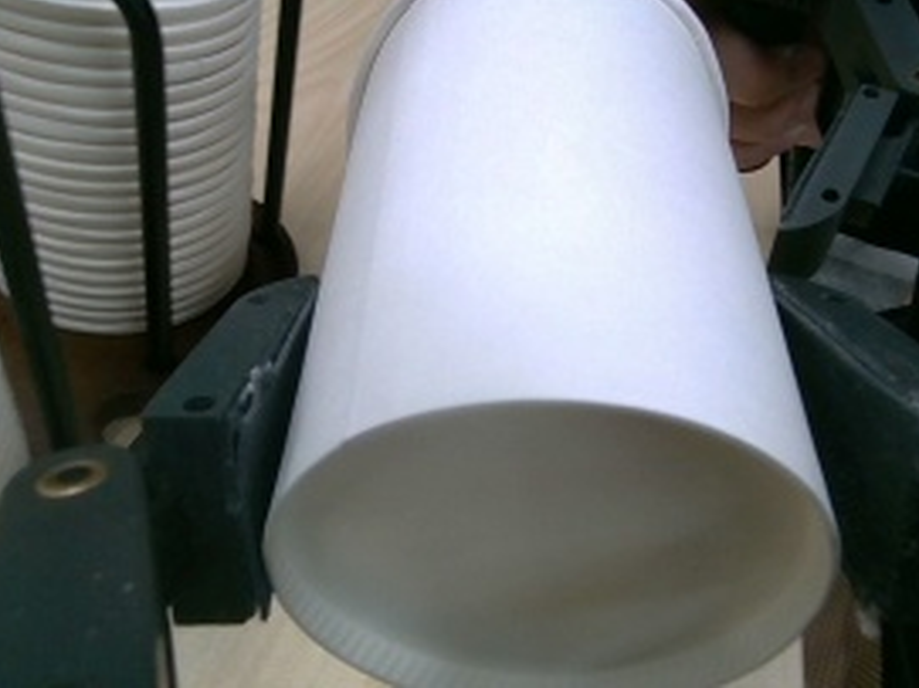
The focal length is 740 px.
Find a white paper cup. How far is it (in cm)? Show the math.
Location: (551, 520)
Edges: (317, 313), (774, 313)
Apparent span = 774 - 317 = 457 px
Real span: about 4.7 cm
Depth = focal length * real span / apparent span = 740 * 4.7 / 457 = 7.6 cm
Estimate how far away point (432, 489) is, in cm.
6.9
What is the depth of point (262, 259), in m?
0.25
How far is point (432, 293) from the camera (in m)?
0.07
